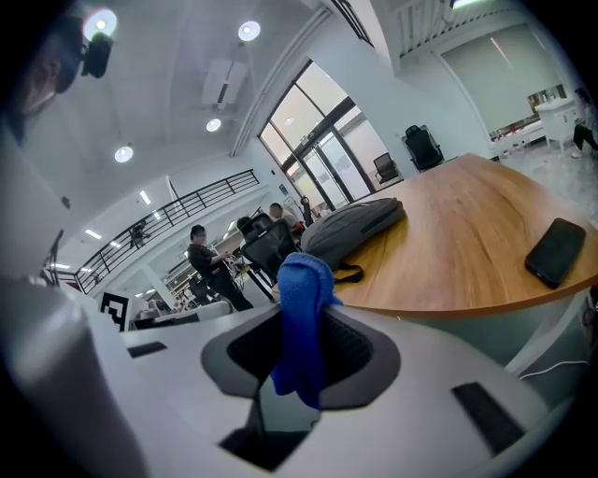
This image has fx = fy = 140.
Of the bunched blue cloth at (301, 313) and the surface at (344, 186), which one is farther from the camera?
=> The surface at (344, 186) sits farther back.
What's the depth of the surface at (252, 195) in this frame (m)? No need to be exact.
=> The camera is 5.63 meters from the surface at (252, 195).
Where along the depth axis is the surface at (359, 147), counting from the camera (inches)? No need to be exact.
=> I'd estimate 133 inches.
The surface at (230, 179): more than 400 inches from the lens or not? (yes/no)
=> No.
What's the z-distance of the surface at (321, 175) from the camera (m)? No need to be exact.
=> Roughly 4.60 meters.
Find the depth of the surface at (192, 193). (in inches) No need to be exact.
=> Maybe 169 inches.
